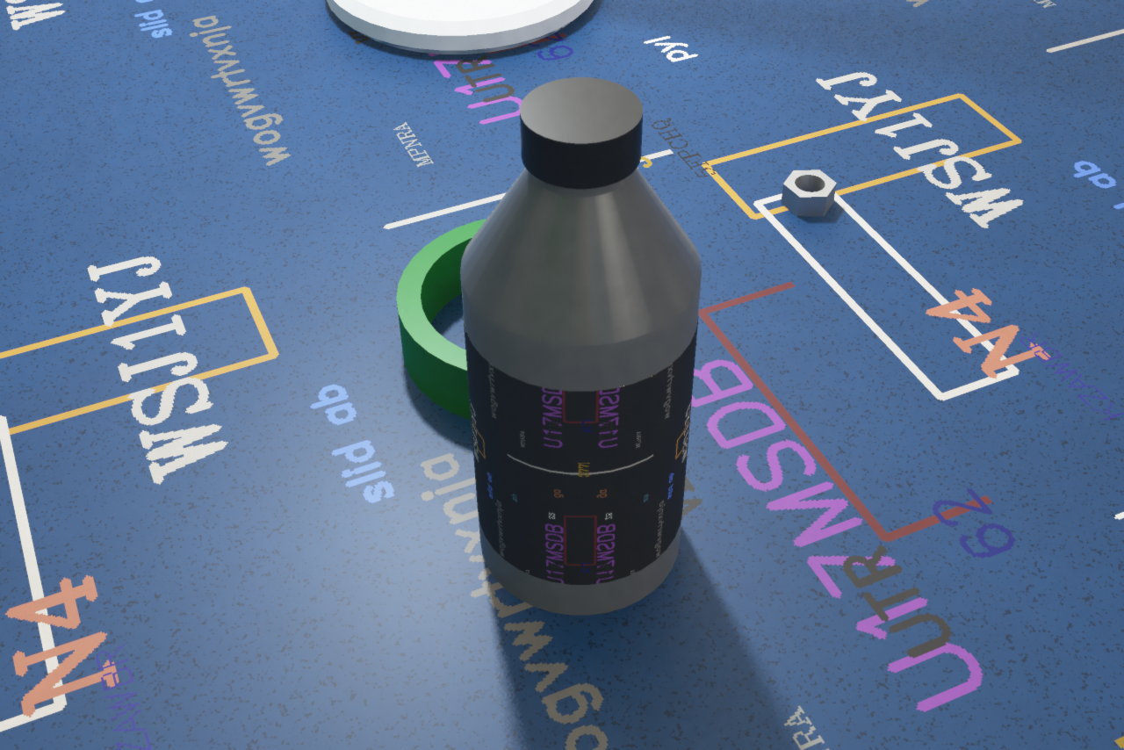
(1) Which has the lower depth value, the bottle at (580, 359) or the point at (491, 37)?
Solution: The bottle at (580, 359) is closer to the camera.
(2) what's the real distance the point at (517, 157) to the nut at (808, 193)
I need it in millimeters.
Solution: 129 millimeters
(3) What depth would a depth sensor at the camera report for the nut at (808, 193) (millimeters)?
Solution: Estimated at 557 millimeters.
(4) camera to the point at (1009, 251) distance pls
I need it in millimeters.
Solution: The camera is 544 millimeters from the point at (1009, 251).
